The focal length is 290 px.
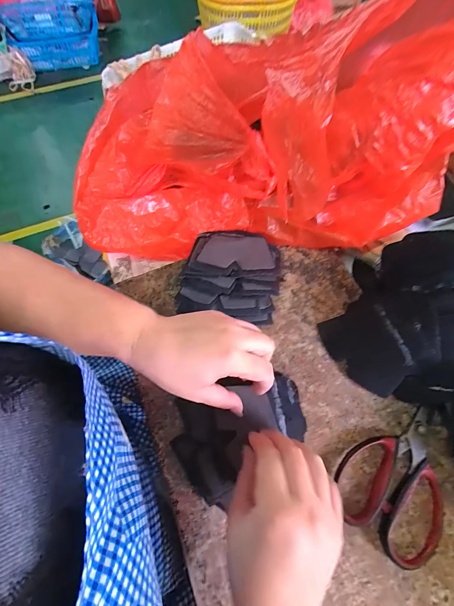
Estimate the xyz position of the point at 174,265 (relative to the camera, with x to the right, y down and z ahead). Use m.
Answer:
(-0.071, -0.050, 0.389)

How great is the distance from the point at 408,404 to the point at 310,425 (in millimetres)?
110

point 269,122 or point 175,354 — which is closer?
point 175,354

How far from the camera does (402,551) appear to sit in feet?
0.87

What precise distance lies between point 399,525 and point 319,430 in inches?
4.12

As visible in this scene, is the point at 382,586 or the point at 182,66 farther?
the point at 182,66

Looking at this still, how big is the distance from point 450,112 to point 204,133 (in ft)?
0.75

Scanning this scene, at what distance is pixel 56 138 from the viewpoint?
4.780ft

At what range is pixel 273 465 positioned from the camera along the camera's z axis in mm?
221

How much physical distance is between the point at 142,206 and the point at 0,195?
5.459 feet

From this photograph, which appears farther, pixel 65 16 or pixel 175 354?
pixel 65 16

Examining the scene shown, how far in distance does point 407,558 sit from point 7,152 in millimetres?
2008

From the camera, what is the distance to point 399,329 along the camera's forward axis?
0.30 metres

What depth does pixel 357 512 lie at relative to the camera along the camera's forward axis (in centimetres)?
27.7

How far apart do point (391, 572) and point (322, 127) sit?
39.8 centimetres

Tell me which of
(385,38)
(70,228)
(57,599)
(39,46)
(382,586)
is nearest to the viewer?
(57,599)

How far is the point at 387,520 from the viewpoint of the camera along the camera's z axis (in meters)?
0.27

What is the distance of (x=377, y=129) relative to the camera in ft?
0.79

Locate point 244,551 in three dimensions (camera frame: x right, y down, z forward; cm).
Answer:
(1.1, 16.5, 19.3)

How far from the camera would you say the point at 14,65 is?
1391mm

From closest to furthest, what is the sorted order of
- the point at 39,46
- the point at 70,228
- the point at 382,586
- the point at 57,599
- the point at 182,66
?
the point at 57,599 → the point at 382,586 → the point at 182,66 → the point at 70,228 → the point at 39,46

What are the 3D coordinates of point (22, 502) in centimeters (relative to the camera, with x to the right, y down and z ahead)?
(-10.3, 10.0, 14.6)

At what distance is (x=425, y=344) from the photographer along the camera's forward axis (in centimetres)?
28.5
